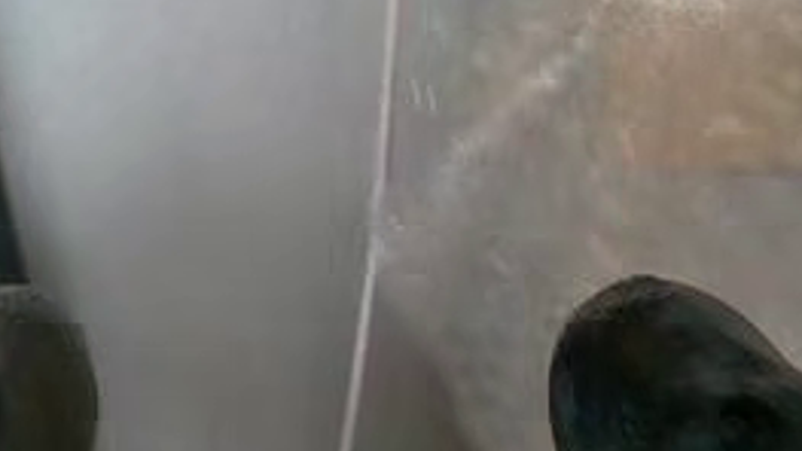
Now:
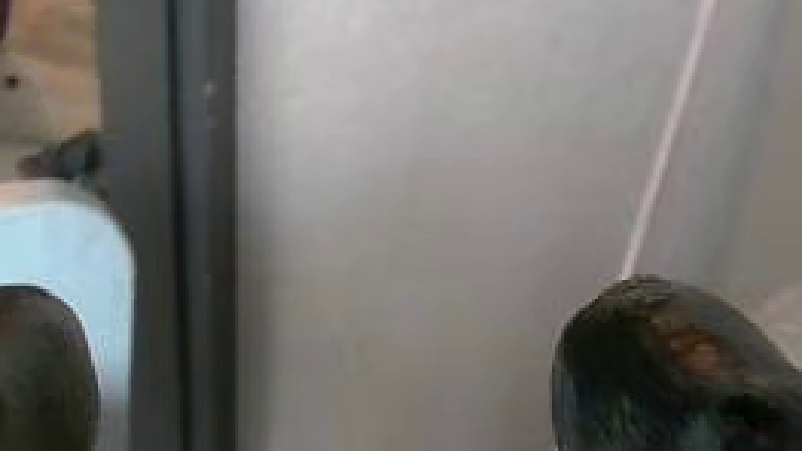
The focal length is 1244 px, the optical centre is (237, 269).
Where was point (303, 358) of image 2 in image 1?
[112, 369]
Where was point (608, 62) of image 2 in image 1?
[336, 30]
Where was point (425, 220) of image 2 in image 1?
[199, 213]
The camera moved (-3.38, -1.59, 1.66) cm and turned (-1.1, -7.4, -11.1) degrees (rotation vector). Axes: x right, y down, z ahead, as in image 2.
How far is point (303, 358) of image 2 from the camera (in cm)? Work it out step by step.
Same point in image 1: (112, 369)
Lens distortion: small
Corrected for the turn = (112, 369) rotated by (1.1, 7.4, 11.1) degrees = (258, 334)
Shift in x = 258 - 303 = -45 px
Pixels from centre = 258 - 237 = 21 px
Depth = (focal length × move right - pixels from centre × move ahead) / shift = (1244 × (-3.38) - 21 × 1.66) / (-45) = (-4204.72 - 34.86) / (-45) = -4239.58 / (-45) = 94.2 cm
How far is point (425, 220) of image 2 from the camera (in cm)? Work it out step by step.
Same point in image 1: (199, 213)
Lens distortion: small
Corrected for the turn = (199, 213) rotated by (1.1, 7.4, 11.1) degrees = (373, 198)
Shift in x = 373 - 425 = -52 px
Pixels from centre = 373 - 237 = 136 px
Depth = (focal length × move right - pixels from centre × move ahead) / shift = (1244 × (-3.38) - 136 × 1.66) / (-52) = (-4204.72 - 225.76) / (-52) = -4430.48 / (-52) = 85.2 cm
